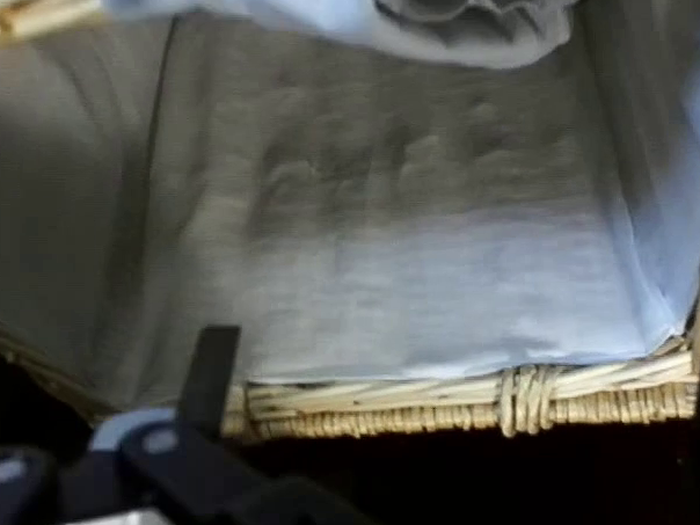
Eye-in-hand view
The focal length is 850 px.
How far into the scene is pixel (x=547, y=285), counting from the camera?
47.7 centimeters

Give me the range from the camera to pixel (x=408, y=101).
55.5 centimeters

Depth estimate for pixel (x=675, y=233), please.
39.9 centimeters

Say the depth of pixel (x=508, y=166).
51.7 centimeters

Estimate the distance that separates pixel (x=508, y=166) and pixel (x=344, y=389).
16.6 centimeters

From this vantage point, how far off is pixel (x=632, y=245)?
46.2 centimeters

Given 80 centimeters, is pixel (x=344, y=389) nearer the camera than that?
Yes

